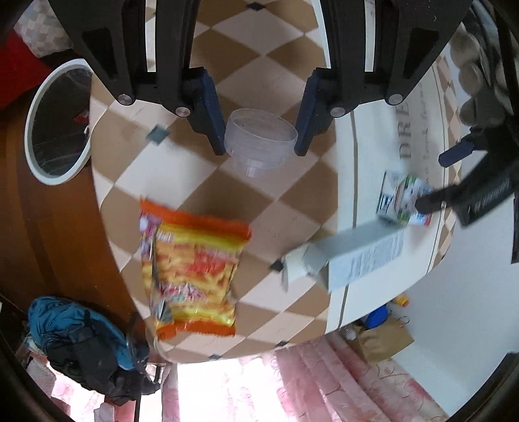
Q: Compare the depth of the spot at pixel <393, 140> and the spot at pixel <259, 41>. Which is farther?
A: spot at pixel <393, 140>
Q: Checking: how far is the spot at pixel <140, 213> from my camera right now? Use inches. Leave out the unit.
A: 4.7
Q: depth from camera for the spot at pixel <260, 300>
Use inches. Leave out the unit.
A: 6.7
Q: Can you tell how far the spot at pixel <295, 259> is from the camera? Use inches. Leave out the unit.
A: 6.5
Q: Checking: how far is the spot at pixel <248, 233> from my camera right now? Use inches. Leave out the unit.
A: 5.0
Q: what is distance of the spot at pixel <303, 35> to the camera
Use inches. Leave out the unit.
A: 5.0
